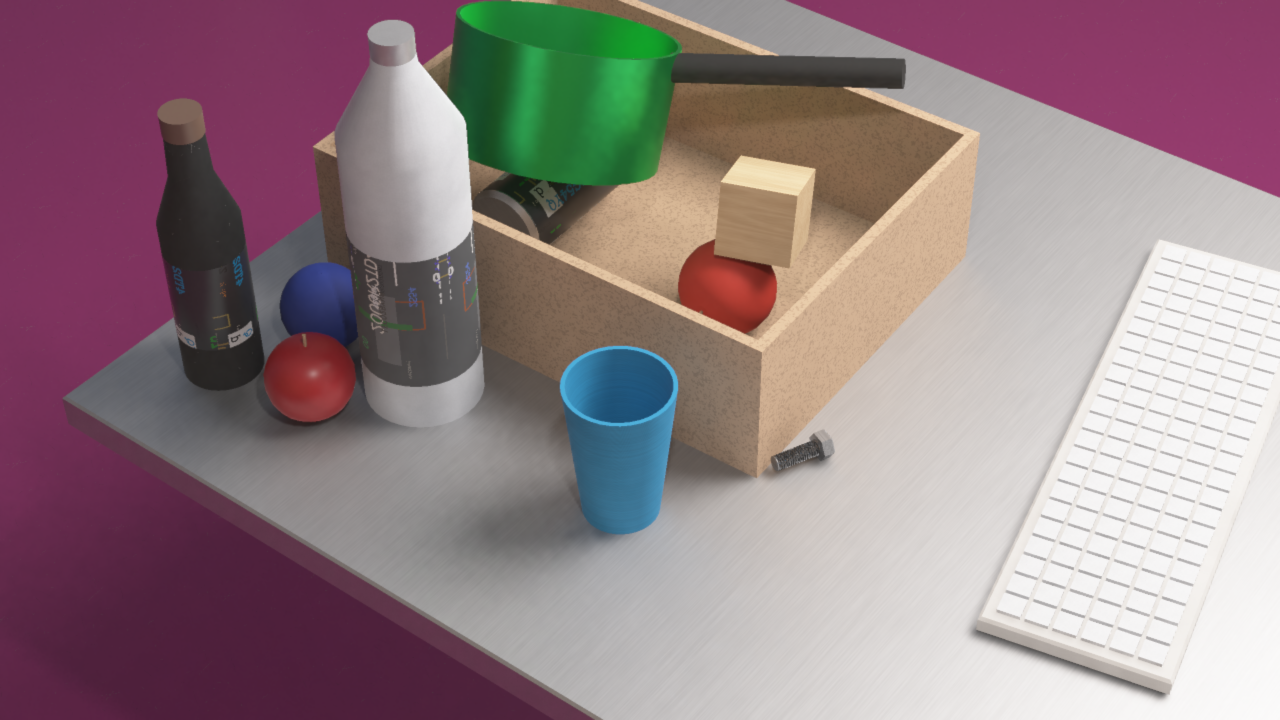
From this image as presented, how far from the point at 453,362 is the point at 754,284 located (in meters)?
0.230

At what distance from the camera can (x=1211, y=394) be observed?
161.6 cm

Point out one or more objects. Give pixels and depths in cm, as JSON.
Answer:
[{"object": "bolt", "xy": [805, 451], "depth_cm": 157.6}, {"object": "cup", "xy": [619, 451], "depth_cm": 146.9}]

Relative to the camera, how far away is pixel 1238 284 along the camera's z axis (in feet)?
5.586

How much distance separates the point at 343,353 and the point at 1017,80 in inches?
63.25

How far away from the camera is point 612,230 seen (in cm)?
177.8

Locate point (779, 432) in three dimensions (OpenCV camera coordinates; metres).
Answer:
(0.099, 0.051, 1.577)

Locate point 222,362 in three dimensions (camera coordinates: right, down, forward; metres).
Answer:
(-0.305, 0.002, 1.628)

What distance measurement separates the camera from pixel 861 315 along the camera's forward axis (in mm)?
1620

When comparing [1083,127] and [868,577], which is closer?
[868,577]

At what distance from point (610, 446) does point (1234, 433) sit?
0.456 meters

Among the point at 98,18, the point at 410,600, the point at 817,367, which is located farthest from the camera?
the point at 98,18

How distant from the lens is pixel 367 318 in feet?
5.128

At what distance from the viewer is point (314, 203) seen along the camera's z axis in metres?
2.801

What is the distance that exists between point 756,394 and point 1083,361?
289 millimetres

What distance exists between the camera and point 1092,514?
152.4 cm

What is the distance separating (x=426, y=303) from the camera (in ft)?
5.048

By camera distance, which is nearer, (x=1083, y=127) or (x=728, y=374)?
(x=728, y=374)
